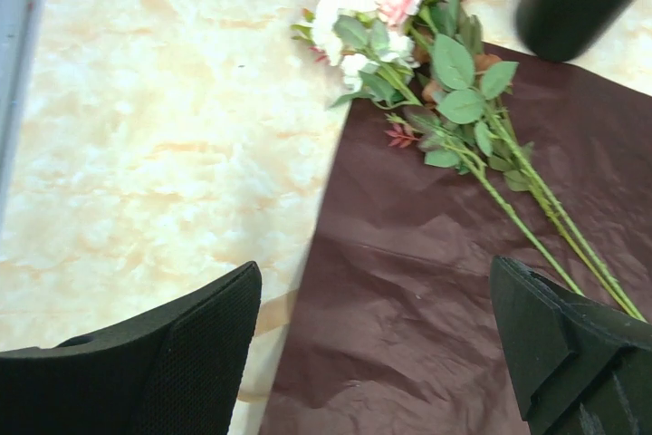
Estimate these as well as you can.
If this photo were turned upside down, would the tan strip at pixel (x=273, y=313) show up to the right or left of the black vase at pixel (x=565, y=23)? right
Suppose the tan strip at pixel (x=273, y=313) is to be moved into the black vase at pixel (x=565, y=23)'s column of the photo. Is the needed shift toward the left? no
